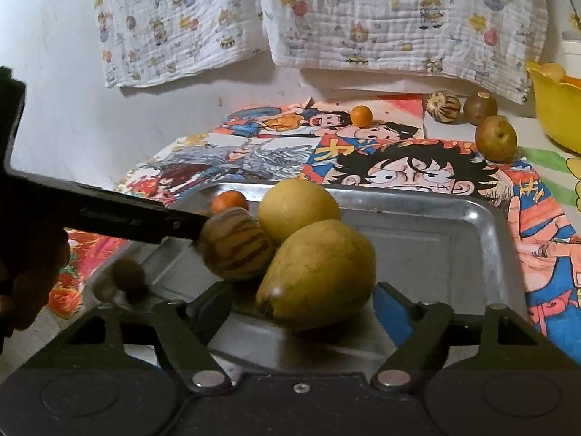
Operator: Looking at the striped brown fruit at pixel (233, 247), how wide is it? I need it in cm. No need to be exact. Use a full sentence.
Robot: The real width of the striped brown fruit at pixel (233, 247) is roughly 4 centimetres.
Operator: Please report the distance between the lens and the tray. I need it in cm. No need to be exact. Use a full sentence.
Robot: The distance from the camera to the tray comes out to 21 centimetres.
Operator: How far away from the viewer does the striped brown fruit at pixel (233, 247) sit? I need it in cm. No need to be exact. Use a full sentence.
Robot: From the lens, the striped brown fruit at pixel (233, 247) is about 19 centimetres away.
